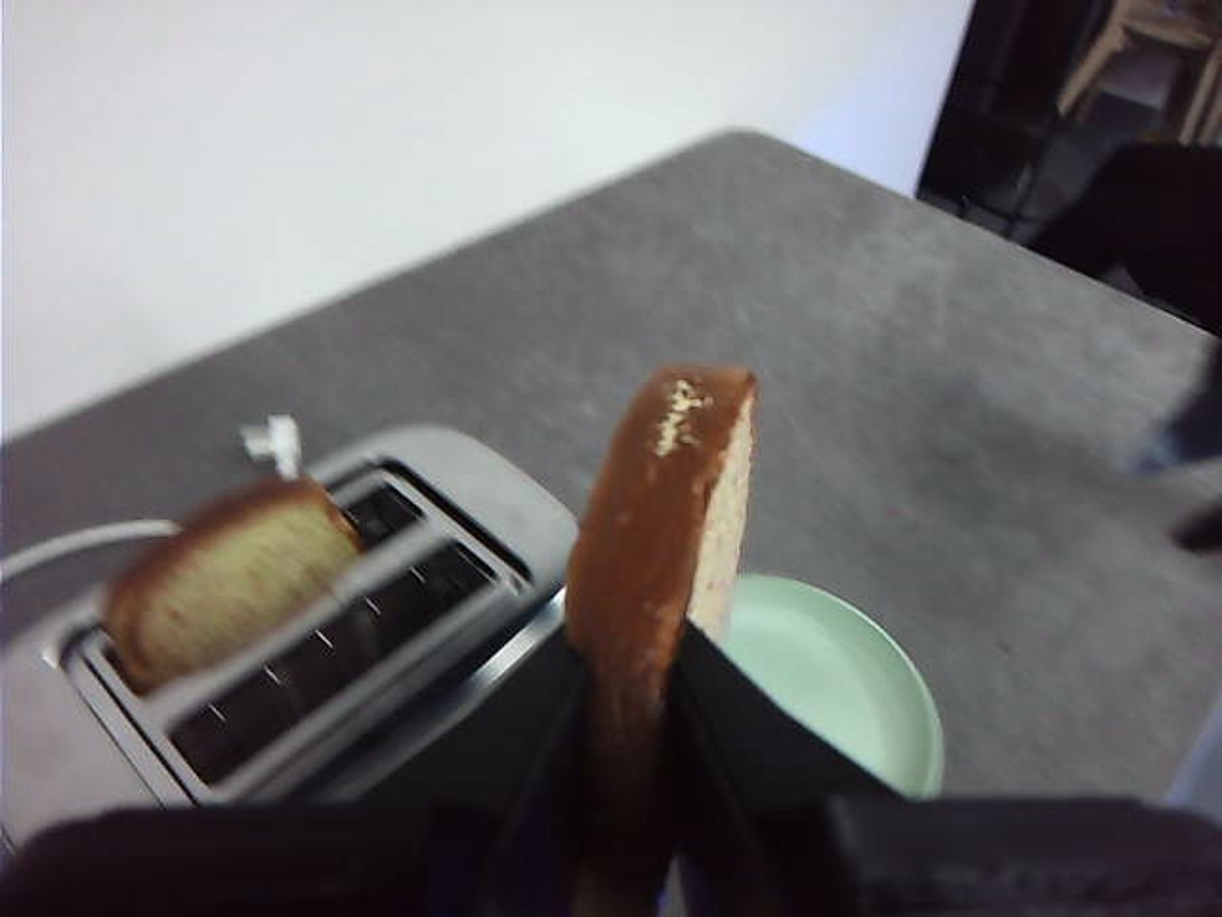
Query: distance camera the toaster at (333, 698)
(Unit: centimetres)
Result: The toaster at (333, 698) is at a depth of 35.2 cm.
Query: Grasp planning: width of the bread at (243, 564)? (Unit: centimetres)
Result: A gripper closing on the bread at (243, 564) needs an opening of about 5.7 cm.
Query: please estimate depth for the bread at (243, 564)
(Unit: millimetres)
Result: The bread at (243, 564) is at a depth of 366 mm.
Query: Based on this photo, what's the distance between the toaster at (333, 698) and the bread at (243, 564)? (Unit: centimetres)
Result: Straight-line distance, the toaster at (333, 698) to the bread at (243, 564): 6.9 cm.
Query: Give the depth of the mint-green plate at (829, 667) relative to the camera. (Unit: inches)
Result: The mint-green plate at (829, 667) is at a depth of 22.6 in.
